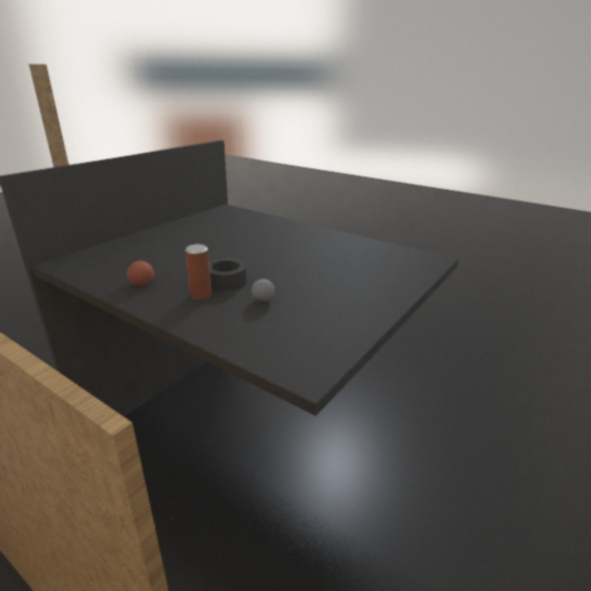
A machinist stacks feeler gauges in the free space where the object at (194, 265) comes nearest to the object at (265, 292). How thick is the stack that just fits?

10.8 cm

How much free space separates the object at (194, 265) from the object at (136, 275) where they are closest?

12.0 cm

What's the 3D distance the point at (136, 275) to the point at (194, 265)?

18.5 cm

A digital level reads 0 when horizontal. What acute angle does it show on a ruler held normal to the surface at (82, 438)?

0 deg

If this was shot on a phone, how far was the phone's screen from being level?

62 deg

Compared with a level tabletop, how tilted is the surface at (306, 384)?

0 deg

